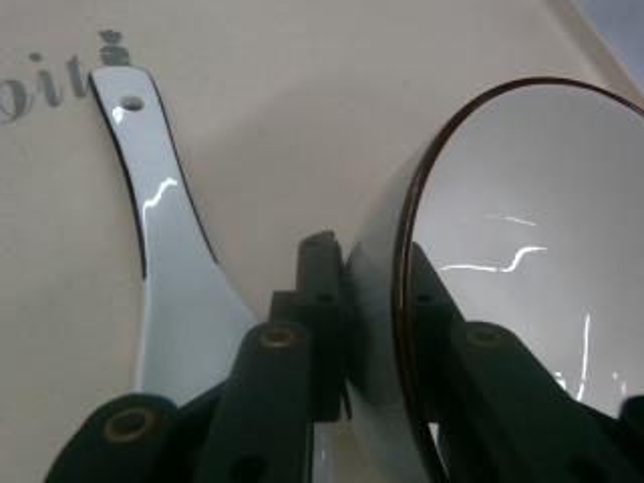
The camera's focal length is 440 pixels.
The real-world distance between the spot at (21, 35) and the bowl wall near (371, 292) is approximately 12.5 cm.
The real-world distance between the spot at (467, 254) and the spot at (596, 373) is approximately 6.3 cm.
The real-world distance between the spot at (471, 81) and the spot at (518, 113) is approximately 10.2 cm.
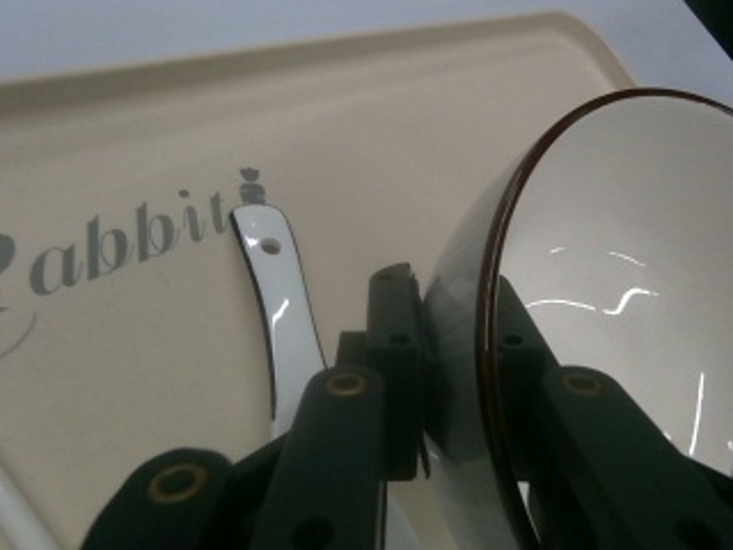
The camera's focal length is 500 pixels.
The real-world distance between the tray near (131, 138) and the white spoon near (280, 310) is approximately 7.2 cm.
The real-world distance between the bowl near (679, 285) and the spot at (628, 317) is approximately 1.9 cm.
The real-world distance between the spot at (445, 58) and the spot at (207, 221) is approximately 14.9 cm.
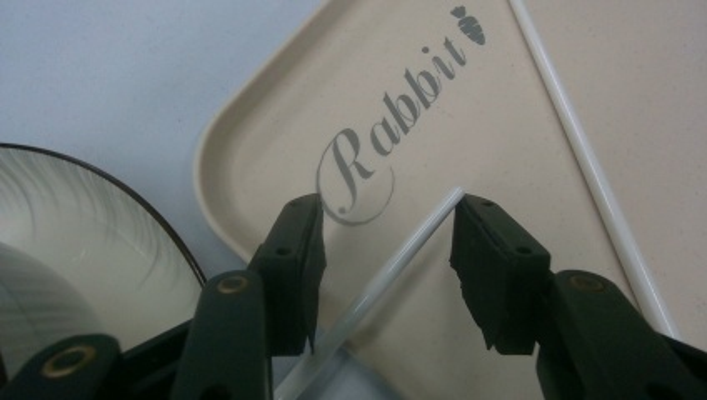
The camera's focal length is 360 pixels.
The real-world distance between the spot at (349, 355) and the white stick near (392, 267) is approximately 3.3 cm.
The real-world distance between the spot at (684, 135) and the spot at (504, 94) is approximately 6.8 cm.
The real-world distance between the spot at (329, 322) and the spot at (467, 109) is approximately 9.4 cm.
